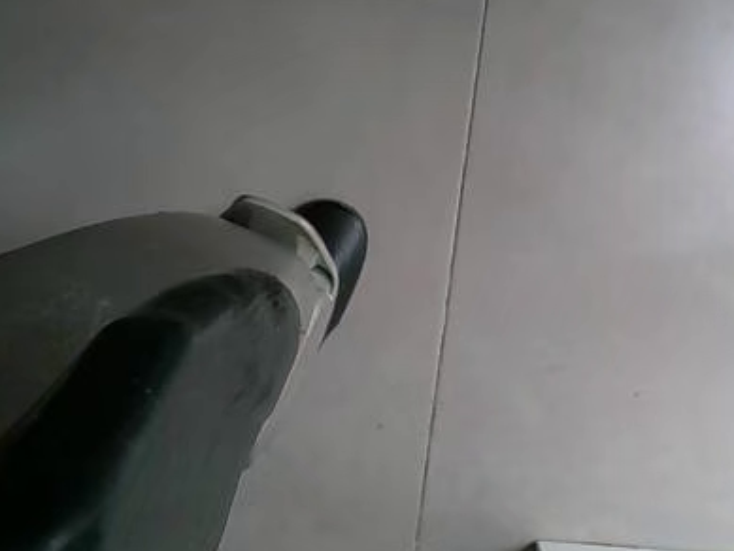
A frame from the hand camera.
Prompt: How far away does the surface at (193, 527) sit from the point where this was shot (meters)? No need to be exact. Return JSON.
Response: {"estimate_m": 0.08}

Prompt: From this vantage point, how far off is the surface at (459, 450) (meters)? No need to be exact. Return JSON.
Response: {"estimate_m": 0.69}

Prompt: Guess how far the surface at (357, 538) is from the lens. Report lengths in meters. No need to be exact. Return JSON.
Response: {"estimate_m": 0.72}

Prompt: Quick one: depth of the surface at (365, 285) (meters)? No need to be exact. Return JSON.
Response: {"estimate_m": 0.67}

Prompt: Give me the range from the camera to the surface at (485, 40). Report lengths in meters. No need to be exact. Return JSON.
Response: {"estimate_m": 0.62}

